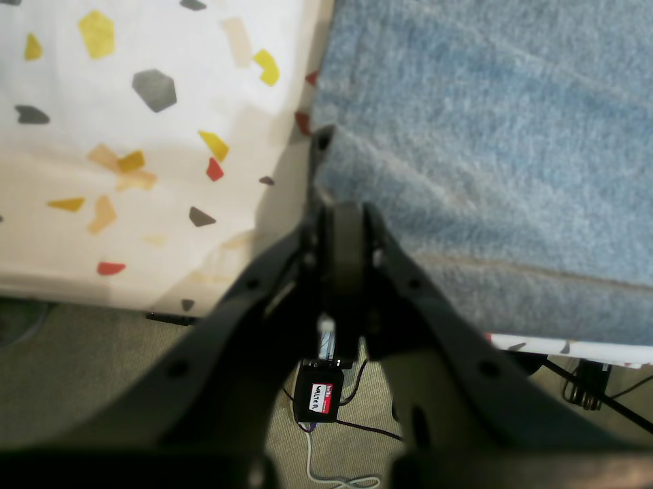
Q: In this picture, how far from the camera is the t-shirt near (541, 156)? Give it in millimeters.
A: 176 millimeters
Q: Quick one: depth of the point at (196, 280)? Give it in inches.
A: 5.5 inches
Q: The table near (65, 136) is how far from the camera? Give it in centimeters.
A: 13.0 centimeters
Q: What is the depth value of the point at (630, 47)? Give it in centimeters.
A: 17.8 centimeters
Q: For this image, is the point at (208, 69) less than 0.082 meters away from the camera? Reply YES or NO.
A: NO
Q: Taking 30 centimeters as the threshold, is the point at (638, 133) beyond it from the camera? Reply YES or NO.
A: NO
